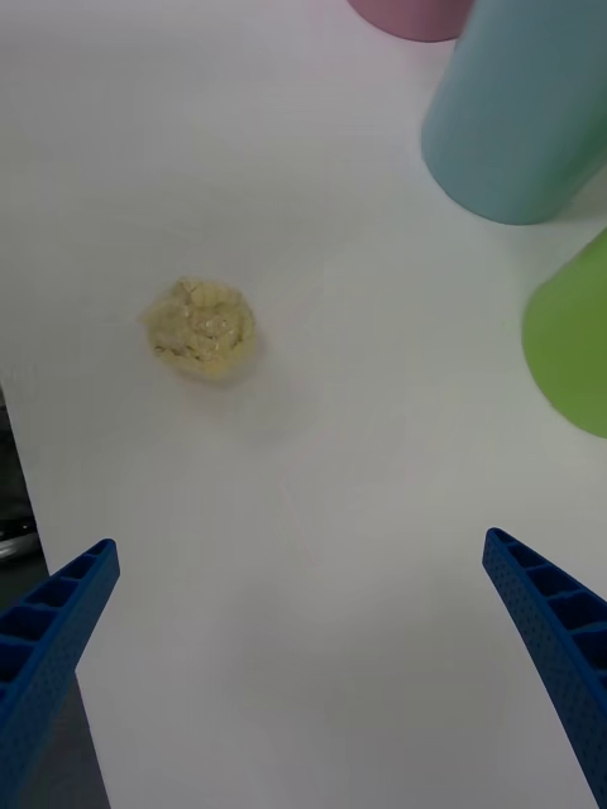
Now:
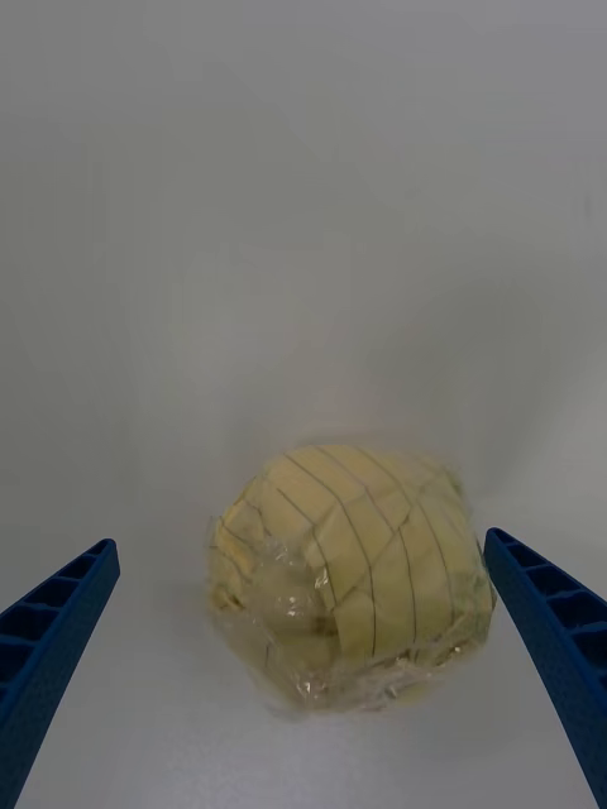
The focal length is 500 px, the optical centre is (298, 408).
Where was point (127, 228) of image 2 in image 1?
[106, 230]
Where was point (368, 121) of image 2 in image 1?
[200, 194]
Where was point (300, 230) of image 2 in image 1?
[177, 229]
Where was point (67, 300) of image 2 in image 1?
[79, 257]
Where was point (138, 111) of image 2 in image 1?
[110, 192]
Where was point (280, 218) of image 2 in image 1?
[168, 225]
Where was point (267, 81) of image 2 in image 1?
[161, 182]
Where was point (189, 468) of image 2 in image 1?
[133, 319]
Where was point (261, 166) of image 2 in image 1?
[160, 208]
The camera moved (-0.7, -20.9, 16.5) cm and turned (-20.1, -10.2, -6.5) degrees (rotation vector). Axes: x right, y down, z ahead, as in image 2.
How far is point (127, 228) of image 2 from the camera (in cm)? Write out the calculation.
Same point in image 1: (106, 230)
Lens distortion: small
Corrected for the turn = (106, 230) rotated by (20.1, 10.2, 6.5) degrees = (208, -10)
Disparity in y = -10 - 228 = -238 px
Pixels from centre = -10 - 408 = -418 px
Depth = (focal length · move down - pixels from centre · move ahead) / disparity = (500 · (-20.9) - (-418) · 16.5) / (-238) = (-10450 - (-6897)) / (-238) = -3553 / (-238) = 14.9 cm
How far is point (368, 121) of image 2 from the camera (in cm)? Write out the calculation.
Same point in image 1: (200, 194)
Lens distortion: small
Corrected for the turn = (200, 194) rotated by (20.1, 10.2, 6.5) degrees = (320, -64)
Disparity in y = -64 - 121 = -185 px
Pixels from centre = -64 - 408 = -472 px
Depth = (focal length · move down - pixels from centre · move ahead) / disparity = (500 · (-20.9) - (-472) · 16.5) / (-185) = (-10450 - (-7788)) / (-185) = -2662 / (-185) = 14.4 cm
